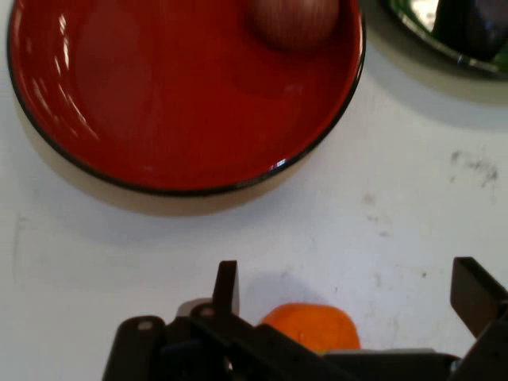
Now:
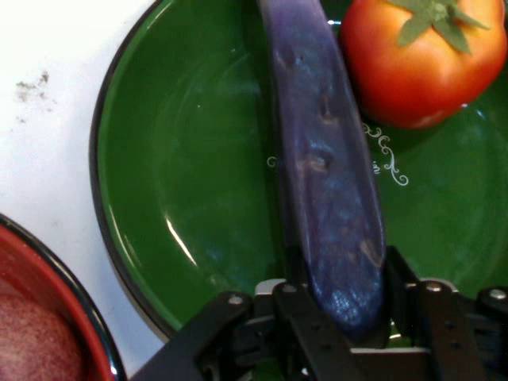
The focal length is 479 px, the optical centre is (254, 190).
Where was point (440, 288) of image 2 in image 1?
out of view
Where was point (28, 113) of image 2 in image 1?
out of view
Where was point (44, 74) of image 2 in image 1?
out of view
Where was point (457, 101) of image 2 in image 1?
out of view
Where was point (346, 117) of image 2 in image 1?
out of view
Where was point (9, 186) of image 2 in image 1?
out of view
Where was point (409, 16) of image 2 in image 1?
out of view
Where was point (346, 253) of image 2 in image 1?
out of view
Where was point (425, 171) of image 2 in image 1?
out of view
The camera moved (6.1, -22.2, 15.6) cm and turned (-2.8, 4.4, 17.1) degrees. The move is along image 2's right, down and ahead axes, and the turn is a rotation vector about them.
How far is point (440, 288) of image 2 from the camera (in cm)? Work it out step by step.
In image 1: out of view, so can't triangulate
Estimated depth ≈ 13.0 cm
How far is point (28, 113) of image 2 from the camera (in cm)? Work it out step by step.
In image 1: out of view, so can't triangulate
Estimated depth ≈ 25.2 cm
